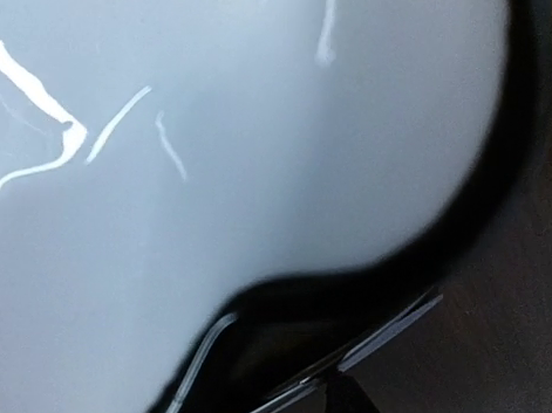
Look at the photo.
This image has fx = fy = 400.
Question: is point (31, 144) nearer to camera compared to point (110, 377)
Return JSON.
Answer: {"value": true}

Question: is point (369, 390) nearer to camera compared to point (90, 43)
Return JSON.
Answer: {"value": false}

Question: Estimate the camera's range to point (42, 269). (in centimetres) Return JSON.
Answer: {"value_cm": 7.2}

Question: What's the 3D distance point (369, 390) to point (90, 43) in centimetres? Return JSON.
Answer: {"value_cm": 11.2}

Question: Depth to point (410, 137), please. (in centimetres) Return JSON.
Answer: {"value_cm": 7.2}

